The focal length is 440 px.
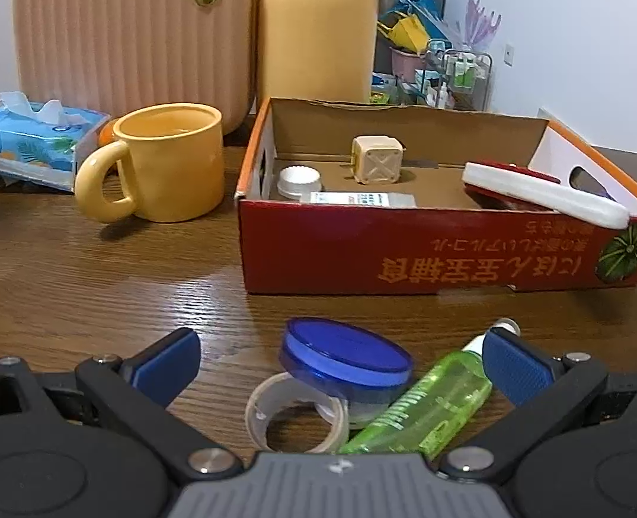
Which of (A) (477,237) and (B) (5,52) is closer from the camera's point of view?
(A) (477,237)

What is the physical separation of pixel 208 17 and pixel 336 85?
6.30 inches

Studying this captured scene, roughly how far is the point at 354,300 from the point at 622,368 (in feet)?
0.622

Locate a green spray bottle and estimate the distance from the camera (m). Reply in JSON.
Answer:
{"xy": [422, 411], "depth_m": 0.186}

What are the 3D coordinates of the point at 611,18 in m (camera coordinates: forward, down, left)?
(0.925, -0.678, -0.838)

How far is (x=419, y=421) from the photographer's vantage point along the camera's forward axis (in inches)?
7.16

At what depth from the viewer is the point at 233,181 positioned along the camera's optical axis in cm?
42.2

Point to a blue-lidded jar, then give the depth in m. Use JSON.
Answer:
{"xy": [348, 361], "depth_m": 0.191}

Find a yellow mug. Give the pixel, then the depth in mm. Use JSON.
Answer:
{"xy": [167, 165], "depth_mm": 326}

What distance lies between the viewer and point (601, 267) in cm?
28.8

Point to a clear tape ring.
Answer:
(294, 420)

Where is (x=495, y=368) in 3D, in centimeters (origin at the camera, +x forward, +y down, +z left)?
(12.7, 3.5, -5.4)

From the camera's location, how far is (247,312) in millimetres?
278

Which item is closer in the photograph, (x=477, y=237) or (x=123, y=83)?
(x=477, y=237)

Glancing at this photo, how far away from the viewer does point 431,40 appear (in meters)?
2.069

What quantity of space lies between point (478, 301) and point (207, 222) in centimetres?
22.3

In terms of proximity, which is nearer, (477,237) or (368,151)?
(477,237)

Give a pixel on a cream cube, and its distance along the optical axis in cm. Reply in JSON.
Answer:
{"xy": [377, 159], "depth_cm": 41.2}

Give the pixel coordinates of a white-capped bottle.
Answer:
(300, 183)

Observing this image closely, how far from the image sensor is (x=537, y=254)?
27.7 centimetres

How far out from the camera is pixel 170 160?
0.325 metres

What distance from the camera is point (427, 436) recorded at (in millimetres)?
178

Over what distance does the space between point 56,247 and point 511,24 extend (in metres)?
1.931
